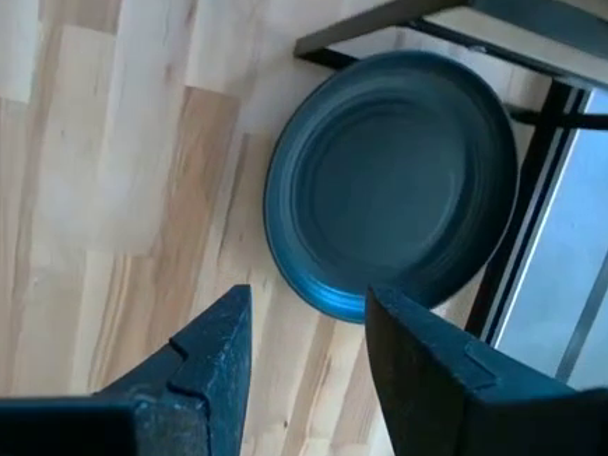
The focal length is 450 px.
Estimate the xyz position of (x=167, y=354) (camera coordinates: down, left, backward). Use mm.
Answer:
(19, 21, -68)

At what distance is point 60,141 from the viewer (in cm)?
27.0

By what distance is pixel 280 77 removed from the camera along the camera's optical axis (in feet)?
0.988

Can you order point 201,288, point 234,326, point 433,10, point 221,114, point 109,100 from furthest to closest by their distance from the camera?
1. point 201,288
2. point 221,114
3. point 109,100
4. point 433,10
5. point 234,326

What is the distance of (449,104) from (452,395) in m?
0.296

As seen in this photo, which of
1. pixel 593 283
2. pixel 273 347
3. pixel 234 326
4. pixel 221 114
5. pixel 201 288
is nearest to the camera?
pixel 234 326

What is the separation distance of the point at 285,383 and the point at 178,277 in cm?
13.3

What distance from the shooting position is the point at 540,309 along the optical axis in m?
1.648

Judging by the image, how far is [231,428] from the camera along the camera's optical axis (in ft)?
0.245

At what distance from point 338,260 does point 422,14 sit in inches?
8.53

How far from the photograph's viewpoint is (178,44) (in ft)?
0.903

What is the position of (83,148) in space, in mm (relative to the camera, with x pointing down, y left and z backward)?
(-50, 139, -275)

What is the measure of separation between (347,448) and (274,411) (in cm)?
8.7

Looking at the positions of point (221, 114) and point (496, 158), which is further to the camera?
point (496, 158)

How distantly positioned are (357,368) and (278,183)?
186 mm

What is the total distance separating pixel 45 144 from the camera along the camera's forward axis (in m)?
0.268

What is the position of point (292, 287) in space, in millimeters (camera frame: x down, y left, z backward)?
(42, 9, -320)

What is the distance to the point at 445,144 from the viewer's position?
350mm

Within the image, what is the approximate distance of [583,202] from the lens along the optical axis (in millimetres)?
1559

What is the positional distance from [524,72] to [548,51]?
22.6 centimetres

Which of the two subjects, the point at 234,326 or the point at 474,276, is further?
the point at 474,276

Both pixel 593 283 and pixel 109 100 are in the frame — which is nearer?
pixel 109 100

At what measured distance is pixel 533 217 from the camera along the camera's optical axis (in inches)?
14.94
